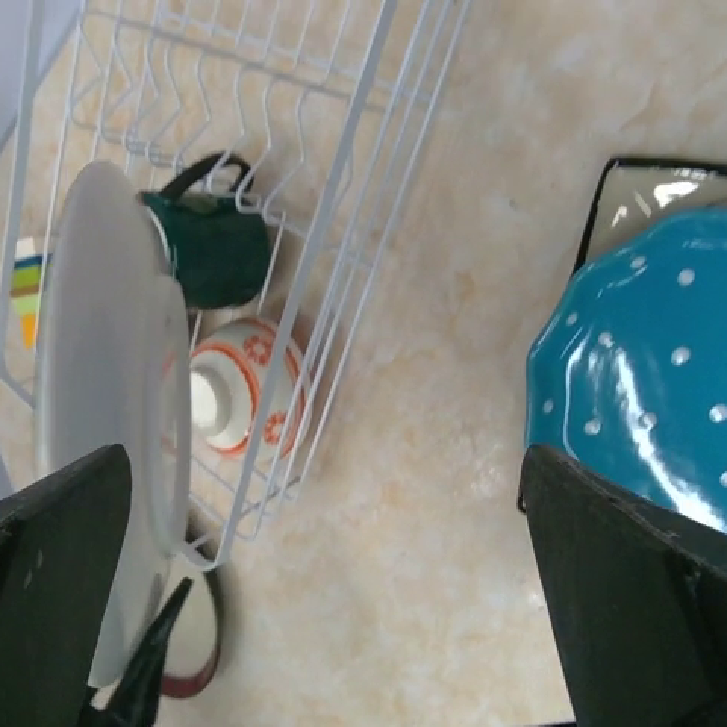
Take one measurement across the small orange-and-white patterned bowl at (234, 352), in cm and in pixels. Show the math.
True size ≈ 9.5 cm
Edge pixels: (249, 318), (249, 449)
Size in pixels = 449 − 318 = 131 px
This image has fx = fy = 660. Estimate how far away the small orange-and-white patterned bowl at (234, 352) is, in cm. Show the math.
Depth = focal length × true size / size in pixels = 660 × 9.5 / 131 = 47.9 cm
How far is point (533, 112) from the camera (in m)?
0.378
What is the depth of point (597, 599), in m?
0.108
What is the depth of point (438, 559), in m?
0.459
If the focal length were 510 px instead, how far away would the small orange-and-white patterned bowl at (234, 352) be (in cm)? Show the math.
Depth = focal length × true size / size in pixels = 510 × 9.5 / 131 = 37.0 cm
